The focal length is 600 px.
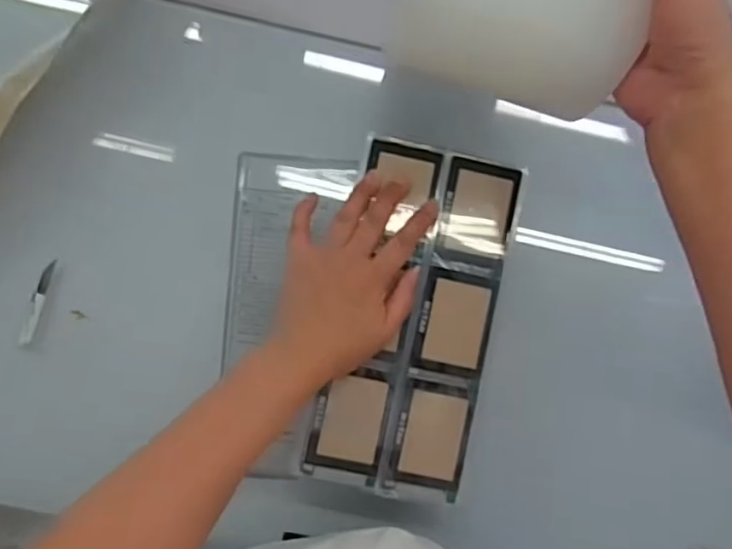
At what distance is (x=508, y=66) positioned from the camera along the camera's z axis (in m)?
0.45

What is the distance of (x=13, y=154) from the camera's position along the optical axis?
524 mm

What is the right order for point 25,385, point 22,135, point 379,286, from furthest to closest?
point 25,385 > point 22,135 > point 379,286

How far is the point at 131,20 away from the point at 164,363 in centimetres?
31.9

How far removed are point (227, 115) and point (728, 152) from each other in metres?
0.45

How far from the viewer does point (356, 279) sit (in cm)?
46.1

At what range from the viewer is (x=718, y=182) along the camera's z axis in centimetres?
32.4

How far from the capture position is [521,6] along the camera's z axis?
15.88 inches

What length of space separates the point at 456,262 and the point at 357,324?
104 mm

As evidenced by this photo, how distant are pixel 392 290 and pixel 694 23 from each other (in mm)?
263

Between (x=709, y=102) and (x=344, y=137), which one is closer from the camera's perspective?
(x=709, y=102)

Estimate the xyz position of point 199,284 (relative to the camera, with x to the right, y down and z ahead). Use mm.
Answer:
(-166, 10, 601)

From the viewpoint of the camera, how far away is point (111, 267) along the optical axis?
0.57m

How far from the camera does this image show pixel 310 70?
0.62 meters

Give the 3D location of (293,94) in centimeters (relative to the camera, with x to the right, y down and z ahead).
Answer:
(-7.6, -18.9, 63.1)

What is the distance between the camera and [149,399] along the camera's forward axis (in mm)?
588

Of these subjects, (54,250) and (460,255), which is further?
(54,250)

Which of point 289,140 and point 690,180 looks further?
point 289,140

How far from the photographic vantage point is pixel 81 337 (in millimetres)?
578

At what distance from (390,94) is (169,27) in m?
0.23

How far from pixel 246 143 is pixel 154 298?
0.18m

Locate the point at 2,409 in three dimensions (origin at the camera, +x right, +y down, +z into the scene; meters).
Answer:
(-0.345, 0.129, 0.573)

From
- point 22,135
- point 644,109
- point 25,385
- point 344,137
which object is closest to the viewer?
point 644,109
